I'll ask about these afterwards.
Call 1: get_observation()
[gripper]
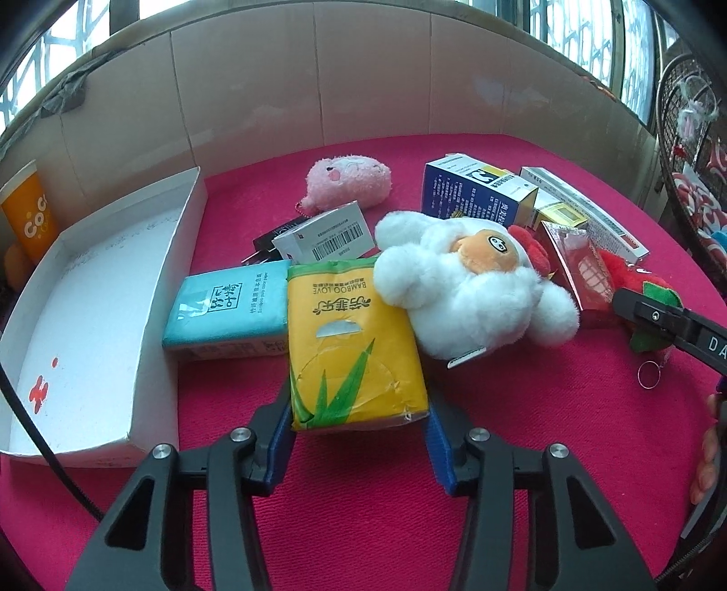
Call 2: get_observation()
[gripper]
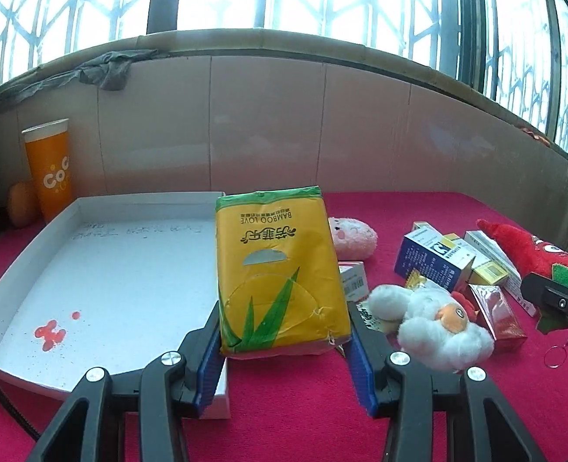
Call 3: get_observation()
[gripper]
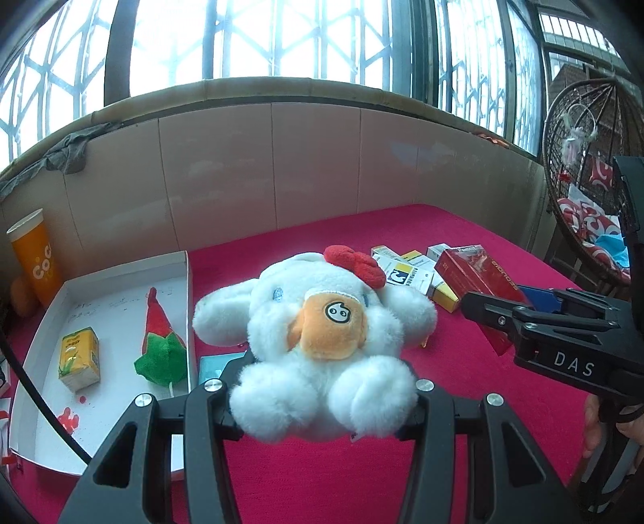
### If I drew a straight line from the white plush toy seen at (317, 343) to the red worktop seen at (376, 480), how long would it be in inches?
Roughly 5.8 inches in a straight line.

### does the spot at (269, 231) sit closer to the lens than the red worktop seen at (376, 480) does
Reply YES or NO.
NO

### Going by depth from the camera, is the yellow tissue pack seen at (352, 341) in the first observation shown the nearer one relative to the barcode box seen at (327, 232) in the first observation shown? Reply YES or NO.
YES

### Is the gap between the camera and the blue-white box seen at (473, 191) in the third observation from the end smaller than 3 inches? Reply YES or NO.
NO

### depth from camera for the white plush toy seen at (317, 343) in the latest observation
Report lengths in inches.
Approximately 3.0 inches.

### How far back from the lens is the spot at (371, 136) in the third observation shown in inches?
18.8 inches.

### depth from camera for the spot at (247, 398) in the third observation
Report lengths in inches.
Close to 2.6 inches.

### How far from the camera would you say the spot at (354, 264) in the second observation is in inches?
Approximately 9.5 inches.

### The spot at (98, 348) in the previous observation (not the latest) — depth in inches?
The camera is 6.7 inches from the spot at (98, 348) in the previous observation (not the latest).

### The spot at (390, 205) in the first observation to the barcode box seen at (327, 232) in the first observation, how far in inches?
Estimated: 4.3 inches.

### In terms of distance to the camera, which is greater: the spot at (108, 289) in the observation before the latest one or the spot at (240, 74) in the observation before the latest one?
That would be the spot at (240, 74) in the observation before the latest one.

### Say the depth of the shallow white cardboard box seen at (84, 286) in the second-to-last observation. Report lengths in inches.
Depth: 9.0 inches.

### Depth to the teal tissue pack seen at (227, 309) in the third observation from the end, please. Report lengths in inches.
5.0 inches.

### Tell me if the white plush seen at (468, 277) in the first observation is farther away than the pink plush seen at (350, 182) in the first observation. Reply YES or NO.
NO

